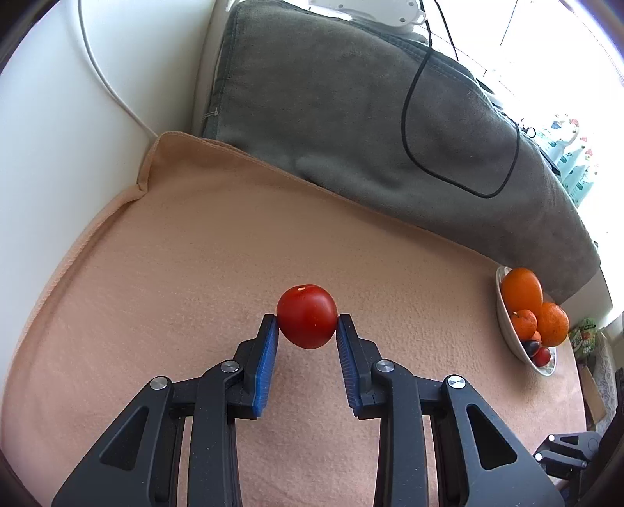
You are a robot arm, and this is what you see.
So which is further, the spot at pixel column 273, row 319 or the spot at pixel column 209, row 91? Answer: The spot at pixel column 209, row 91 is the farther one.
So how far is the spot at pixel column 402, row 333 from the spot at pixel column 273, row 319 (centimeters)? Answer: About 11.7 centimeters, straight-line.
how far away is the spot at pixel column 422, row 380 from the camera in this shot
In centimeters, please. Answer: Roughly 7.1 centimeters.
